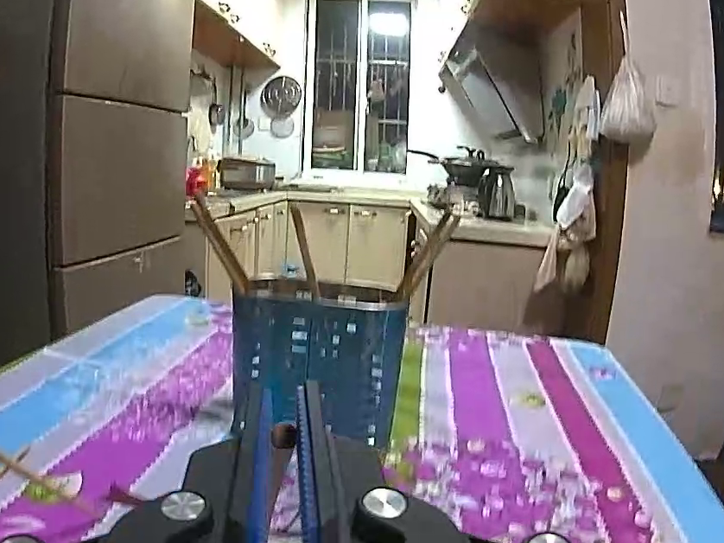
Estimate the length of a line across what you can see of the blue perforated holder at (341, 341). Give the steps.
Physical size ≈ 14.3 cm
Edge pixels: (233, 347), (399, 371)
Size in the image = sqrt((399 - 233)^2 + (371 - 347)^2) = 168 px
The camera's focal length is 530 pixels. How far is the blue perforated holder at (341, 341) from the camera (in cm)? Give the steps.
Depth = focal length * physical size / size in the image = 530 * 14.3 / 168 = 45.1 cm
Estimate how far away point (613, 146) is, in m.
1.353
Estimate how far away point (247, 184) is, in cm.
318.4
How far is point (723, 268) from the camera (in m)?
1.314
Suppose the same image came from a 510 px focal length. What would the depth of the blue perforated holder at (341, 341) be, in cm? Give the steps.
Depth = focal length * physical size / size in the image = 510 * 14.3 / 168 = 43.4 cm
